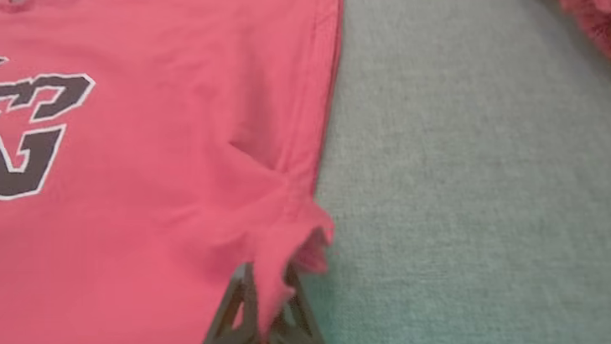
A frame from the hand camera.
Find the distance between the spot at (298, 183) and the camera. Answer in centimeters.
17.1 cm.
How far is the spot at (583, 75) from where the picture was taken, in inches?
8.1 in.
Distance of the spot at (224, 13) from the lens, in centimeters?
26.3 cm.
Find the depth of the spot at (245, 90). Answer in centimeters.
20.4 cm.
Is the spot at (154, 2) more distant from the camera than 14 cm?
Yes.
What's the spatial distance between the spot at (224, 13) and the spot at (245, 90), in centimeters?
8.4 cm.
